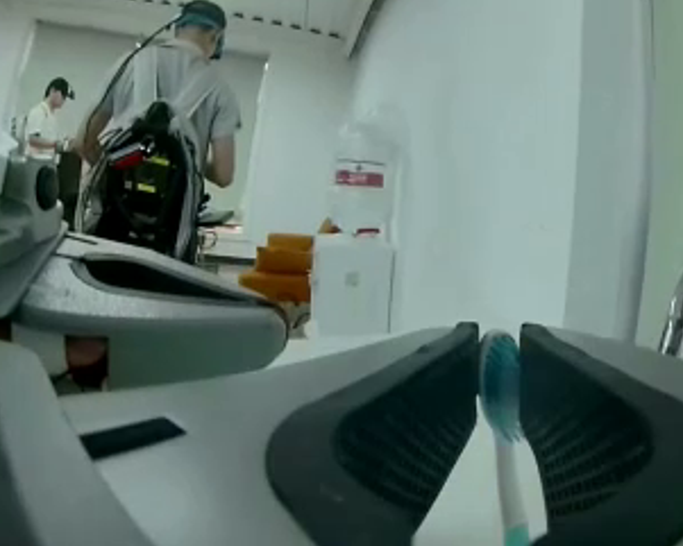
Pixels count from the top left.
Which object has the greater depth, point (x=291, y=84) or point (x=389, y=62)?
Point (x=291, y=84).

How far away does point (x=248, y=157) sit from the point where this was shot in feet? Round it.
About 15ft.

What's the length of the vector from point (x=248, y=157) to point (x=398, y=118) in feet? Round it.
About 11ft.

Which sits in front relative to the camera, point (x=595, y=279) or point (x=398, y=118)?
Point (x=595, y=279).

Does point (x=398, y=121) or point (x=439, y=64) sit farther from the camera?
Point (x=398, y=121).

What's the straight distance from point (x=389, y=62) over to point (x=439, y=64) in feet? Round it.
About 3ft.

